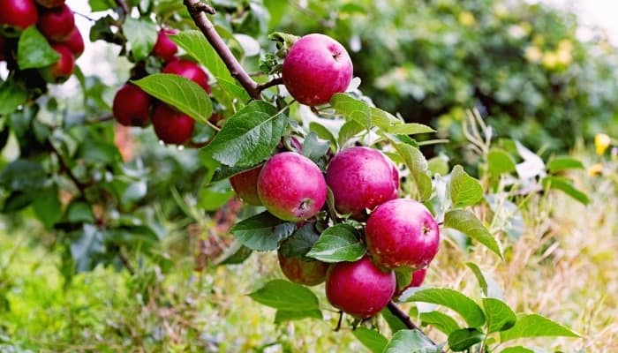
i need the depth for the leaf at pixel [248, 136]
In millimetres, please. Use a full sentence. The z-distance from the camera to the leaf at pixel [248, 136] is 1047mm.
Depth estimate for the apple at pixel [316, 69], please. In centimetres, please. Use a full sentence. Looking through the camera, the apple at pixel [316, 69] is about 102.7cm away.
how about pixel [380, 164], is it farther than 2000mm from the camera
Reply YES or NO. NO.
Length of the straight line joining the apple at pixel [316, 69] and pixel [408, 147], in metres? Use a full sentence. The segment joining the apple at pixel [316, 69] and pixel [408, 147] has a length of 0.127m.
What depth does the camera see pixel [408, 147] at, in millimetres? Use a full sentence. From the lens, pixel [408, 147] is about 1071mm away.
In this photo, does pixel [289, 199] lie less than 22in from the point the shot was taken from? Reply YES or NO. NO.
